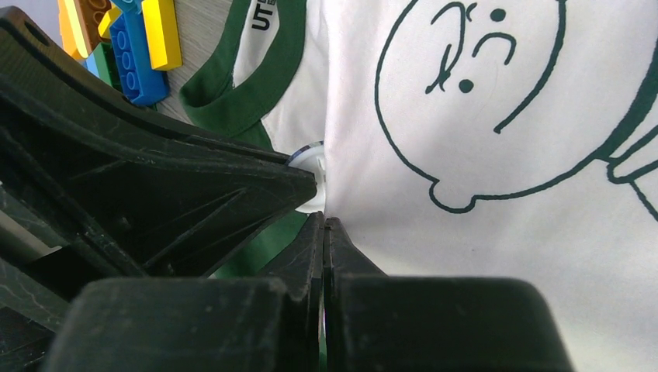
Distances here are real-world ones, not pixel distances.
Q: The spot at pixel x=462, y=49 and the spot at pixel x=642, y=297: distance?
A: approximately 10.5 centimeters
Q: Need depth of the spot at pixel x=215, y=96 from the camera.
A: approximately 22.3 centimeters
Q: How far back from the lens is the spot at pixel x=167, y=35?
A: approximately 24.4 centimeters
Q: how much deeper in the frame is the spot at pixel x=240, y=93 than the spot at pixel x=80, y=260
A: approximately 10.9 centimeters
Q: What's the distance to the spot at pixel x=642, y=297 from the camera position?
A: approximately 10.9 centimeters
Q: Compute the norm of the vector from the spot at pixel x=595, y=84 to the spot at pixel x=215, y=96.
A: approximately 20.1 centimeters
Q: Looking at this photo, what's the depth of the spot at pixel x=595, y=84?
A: approximately 10.9 centimeters
